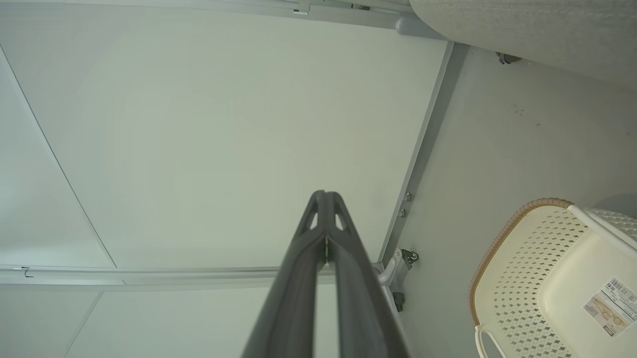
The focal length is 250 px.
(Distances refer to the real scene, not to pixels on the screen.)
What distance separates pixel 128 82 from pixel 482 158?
3.205 feet

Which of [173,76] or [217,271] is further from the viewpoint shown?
[217,271]

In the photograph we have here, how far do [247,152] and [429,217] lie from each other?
675 millimetres

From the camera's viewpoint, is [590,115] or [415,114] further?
[415,114]

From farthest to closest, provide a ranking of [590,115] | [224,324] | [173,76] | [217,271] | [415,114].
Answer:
[217,271] > [224,324] > [415,114] > [173,76] > [590,115]

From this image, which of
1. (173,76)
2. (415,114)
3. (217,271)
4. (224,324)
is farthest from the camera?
(217,271)

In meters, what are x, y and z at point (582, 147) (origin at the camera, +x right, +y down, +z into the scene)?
(0.465, -0.055, 0.408)

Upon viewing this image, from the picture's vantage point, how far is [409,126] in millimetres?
792

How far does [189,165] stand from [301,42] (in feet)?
1.711

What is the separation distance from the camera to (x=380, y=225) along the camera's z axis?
102.7cm

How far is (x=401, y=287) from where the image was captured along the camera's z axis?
1.066m

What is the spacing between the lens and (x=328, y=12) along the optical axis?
610mm

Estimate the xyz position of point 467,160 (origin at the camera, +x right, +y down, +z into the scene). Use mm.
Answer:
(429, -51, 691)

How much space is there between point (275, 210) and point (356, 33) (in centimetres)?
64.3

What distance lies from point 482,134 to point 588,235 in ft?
1.098

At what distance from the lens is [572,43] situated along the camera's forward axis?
0.562 ft

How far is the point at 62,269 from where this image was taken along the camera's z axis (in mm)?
988

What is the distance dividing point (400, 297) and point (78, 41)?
1377 mm

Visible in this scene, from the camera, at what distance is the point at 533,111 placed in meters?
0.498

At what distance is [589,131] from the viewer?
1.296 feet

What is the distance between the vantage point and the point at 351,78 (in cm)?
69.9

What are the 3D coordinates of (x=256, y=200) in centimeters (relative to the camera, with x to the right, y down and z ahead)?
(-22.7, 8.1, 90.0)

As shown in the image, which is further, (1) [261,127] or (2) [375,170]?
(2) [375,170]
